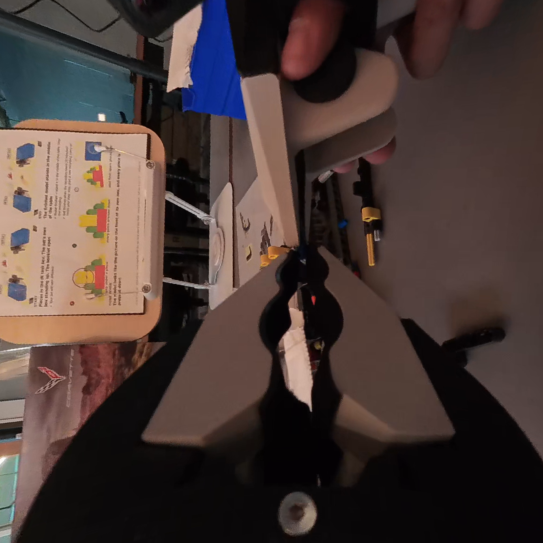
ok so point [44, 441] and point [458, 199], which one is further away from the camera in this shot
Point [44, 441].
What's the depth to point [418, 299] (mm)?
Around 192 millimetres.
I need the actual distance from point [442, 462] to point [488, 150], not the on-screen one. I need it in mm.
Around 165 millimetres.
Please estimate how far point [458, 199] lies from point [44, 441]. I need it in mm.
Around 500 millimetres.
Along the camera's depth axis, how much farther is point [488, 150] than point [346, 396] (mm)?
Around 90 millimetres.
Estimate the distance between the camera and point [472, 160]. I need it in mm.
Around 167 millimetres.
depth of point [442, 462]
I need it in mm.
Around 55 millimetres.
